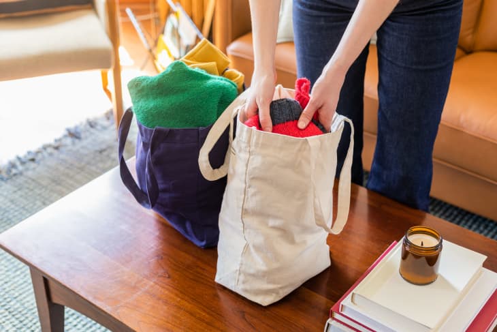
Q1. Can you tell if the spot at pixel x=11, y=217 is more than 2 m away from the camera? (Y/N)
A1. Y.

Q2. Estimate the true distance between the navy blue tote bag near x=177, y=176 and the yellow folded cloth near x=213, y=62. Report lengths in metres. No need to be exact. Reply in plain English.
A2. The estimated distance from the yellow folded cloth near x=213, y=62 to the navy blue tote bag near x=177, y=176 is 0.3 m.

Q3. Which would the camera see as farther away: the white canvas tote bag near x=276, y=205 or the yellow folded cloth near x=213, y=62? Reply in plain English.
A3. Out of the white canvas tote bag near x=276, y=205 and the yellow folded cloth near x=213, y=62, the one further from the camera is the yellow folded cloth.

Q4. How far does the white canvas tote bag near x=276, y=205 sit from the clothing pile near x=186, y=90 in metres? No need to be exact. Reply in plain English.
A4. Taking depth into account, the clothing pile near x=186, y=90 and the white canvas tote bag near x=276, y=205 are 0.3 m apart.

Q5. As seen in the photo, which lies farther from the camera: the red folded garment near x=286, y=119 or the spot at pixel x=86, y=219? Reply in plain English.
A5. Between the spot at pixel x=86, y=219 and the red folded garment near x=286, y=119, the one that lies farther from the camera is the spot at pixel x=86, y=219.

Q6. distance from the spot at pixel x=86, y=219 to the red folded garment near x=286, y=119 in metres? No need to be exact. Reply in plain English.
A6. The distance separating the spot at pixel x=86, y=219 and the red folded garment near x=286, y=119 is roughly 0.6 m.

Q7. I'm checking: the navy blue tote bag near x=177, y=176 further than 5 m from the camera? (Y/N)
A7. N.

